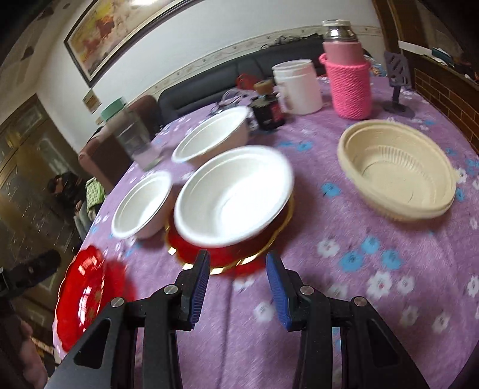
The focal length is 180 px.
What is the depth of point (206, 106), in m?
0.59
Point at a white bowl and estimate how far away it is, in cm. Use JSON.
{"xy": [236, 193], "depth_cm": 23.2}
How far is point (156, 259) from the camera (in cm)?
22.8
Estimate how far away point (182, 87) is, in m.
1.29
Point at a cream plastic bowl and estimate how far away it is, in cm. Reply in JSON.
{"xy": [140, 215], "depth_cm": 30.0}
